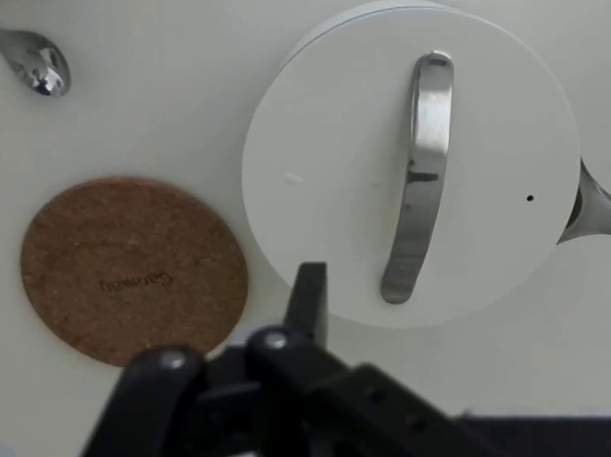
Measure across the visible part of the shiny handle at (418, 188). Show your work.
True size ≈ 14.6 cm
Opposite edges: (401, 302), (440, 53)
Size in pixels = sqrt((440 - 401)^2 + (302 - 53)^2) = 252 px
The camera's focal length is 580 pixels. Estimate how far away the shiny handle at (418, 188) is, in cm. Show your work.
Distance = focal length * true size / size in pixels = 580 * 14.6 / 252 = 33.6 cm
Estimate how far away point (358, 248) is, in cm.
34.6
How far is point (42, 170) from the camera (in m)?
0.447
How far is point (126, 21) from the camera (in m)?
0.408
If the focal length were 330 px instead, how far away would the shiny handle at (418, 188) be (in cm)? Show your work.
Distance = focal length * true size / size in pixels = 330 * 14.6 / 252 = 19.1 cm
